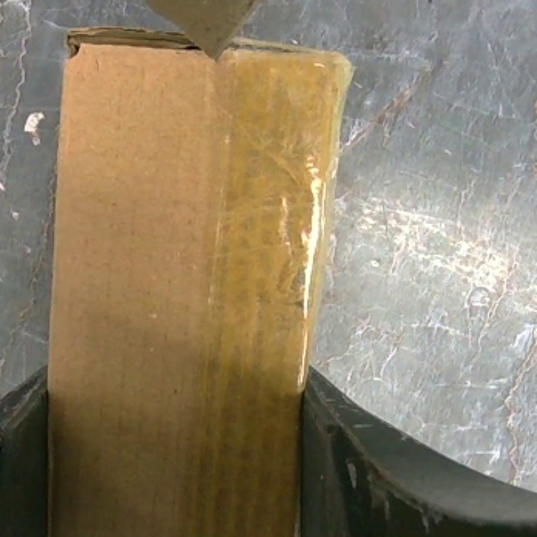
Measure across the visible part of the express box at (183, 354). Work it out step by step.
Real span ≈ 5.1 cm
Opposite edges: (50, 345), (307, 364)
Span in pixels = √((307 - 50)² + (364 - 345)²) = 258 px
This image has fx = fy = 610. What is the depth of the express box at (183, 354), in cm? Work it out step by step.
Distance from the camera = focal length × real span / span in pixels = 610 × 5.1 / 258 = 12.1 cm
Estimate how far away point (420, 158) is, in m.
0.205
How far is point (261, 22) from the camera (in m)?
0.202
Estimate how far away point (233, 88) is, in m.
0.113
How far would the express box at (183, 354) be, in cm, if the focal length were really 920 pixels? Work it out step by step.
Distance from the camera = focal length × real span / span in pixels = 920 × 5.1 / 258 = 18.2 cm
